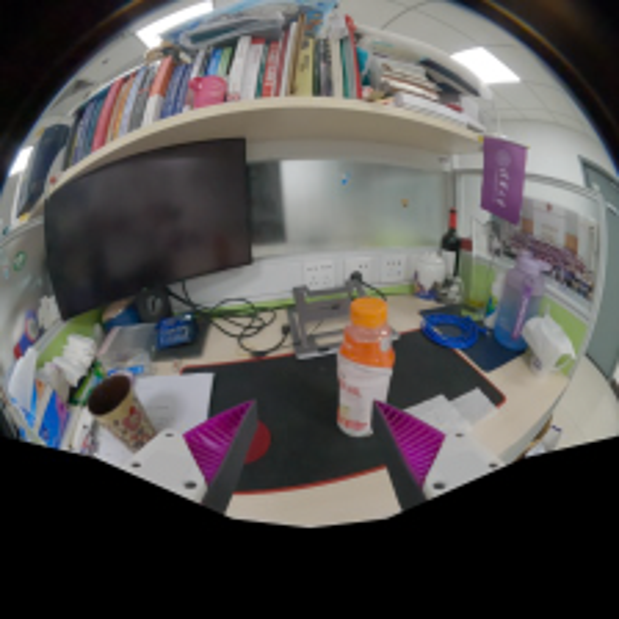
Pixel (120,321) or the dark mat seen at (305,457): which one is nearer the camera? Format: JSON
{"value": "dark mat seen at (305,457)"}
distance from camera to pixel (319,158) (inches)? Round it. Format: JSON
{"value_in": 22}
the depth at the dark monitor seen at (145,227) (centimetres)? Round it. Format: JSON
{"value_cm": 41}
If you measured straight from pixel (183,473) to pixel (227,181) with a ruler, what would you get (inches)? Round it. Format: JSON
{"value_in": 22}
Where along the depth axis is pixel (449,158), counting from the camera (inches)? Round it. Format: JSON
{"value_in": 22}
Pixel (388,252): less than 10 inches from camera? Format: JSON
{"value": false}
